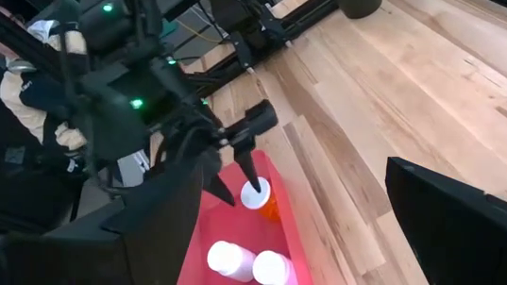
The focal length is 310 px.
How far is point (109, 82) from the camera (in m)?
0.270
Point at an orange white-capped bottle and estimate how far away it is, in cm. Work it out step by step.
Location: (259, 201)
Opposite edges: (248, 207), (274, 196)
Apparent span = √((274 - 248)² + (207 - 196)²) = 28 px
True span ≈ 3.9 cm
Depth = focal length · true span / apparent span = 310 · 3.9 / 28 = 43.2 cm
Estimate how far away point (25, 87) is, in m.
1.336
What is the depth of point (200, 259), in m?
0.489
